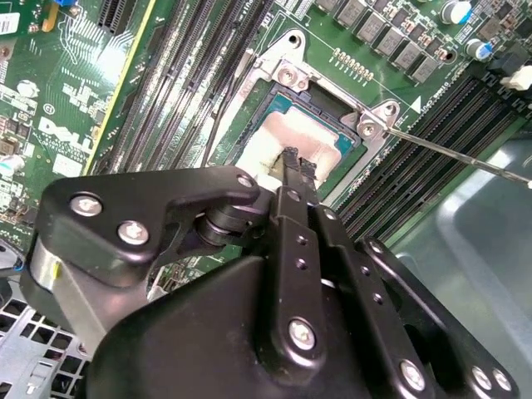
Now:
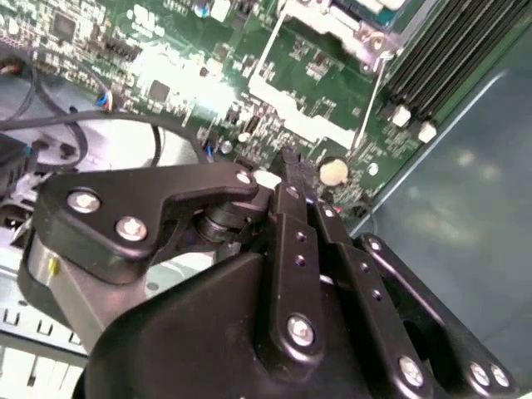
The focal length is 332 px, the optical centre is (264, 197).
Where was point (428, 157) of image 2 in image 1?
hidden
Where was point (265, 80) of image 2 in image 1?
hidden
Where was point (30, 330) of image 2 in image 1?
out of view
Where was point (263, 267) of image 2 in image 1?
on the gripper
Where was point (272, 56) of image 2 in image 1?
hidden
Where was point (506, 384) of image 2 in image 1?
on the gripper
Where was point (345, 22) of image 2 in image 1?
hidden
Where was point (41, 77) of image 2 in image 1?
out of view
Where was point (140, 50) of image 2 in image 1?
hidden
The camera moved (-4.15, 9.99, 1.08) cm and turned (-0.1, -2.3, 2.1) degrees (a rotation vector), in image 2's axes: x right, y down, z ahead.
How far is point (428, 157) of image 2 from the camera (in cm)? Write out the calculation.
Match in image 1: hidden, so can't triangulate
Estimated depth ≈ 20.9 cm
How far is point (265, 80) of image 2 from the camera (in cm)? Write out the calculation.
Match in image 1: hidden, so can't triangulate
Estimated depth ≈ 19.5 cm
